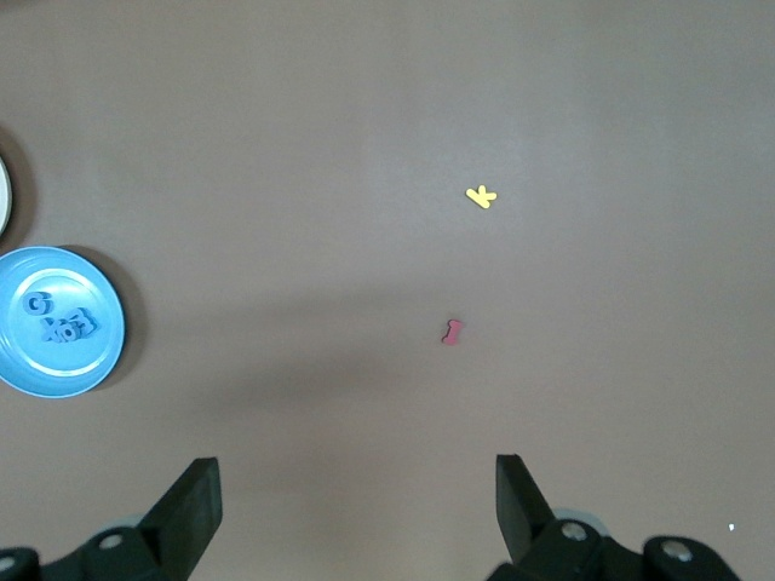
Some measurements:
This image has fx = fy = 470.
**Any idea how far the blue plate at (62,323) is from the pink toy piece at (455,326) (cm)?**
51.2 cm

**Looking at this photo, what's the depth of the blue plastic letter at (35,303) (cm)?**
60.2 cm

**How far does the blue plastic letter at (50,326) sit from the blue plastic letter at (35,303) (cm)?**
3.4 cm

